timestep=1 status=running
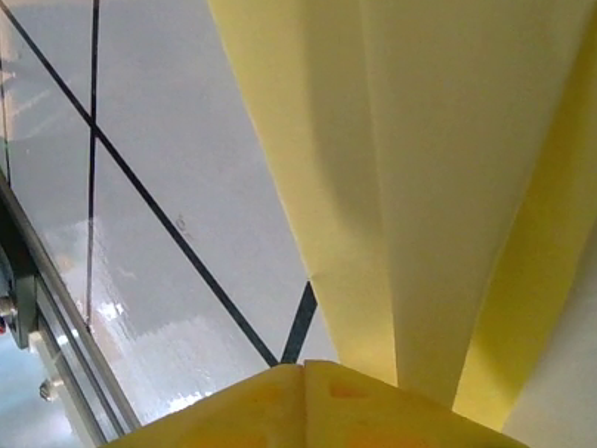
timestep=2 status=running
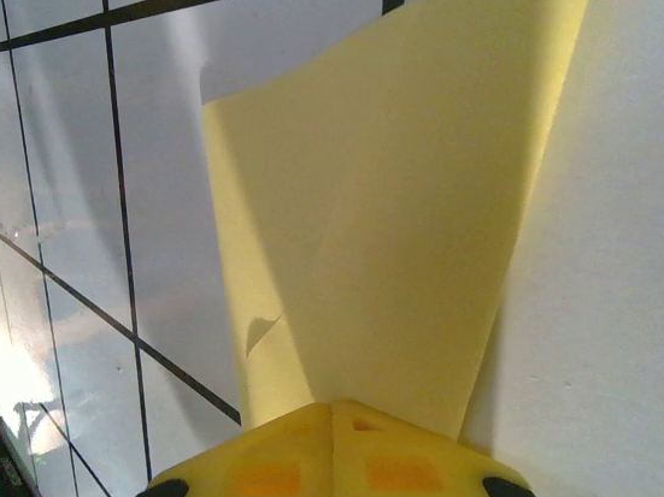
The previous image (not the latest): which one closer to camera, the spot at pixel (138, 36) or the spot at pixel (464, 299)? the spot at pixel (464, 299)
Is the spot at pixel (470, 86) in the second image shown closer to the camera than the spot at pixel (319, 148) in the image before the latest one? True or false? true
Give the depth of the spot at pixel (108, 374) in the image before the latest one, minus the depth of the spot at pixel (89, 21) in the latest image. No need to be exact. 9 centimetres
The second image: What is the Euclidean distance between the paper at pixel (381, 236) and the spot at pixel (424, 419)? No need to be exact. roughly 3 centimetres
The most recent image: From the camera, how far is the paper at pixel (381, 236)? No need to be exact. roughly 8 centimetres
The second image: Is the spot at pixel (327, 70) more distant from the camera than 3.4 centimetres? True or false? true
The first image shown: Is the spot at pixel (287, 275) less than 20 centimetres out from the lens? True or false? true
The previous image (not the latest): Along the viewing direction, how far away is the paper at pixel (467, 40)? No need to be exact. roughly 7 centimetres
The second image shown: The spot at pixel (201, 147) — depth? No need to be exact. roughly 11 centimetres
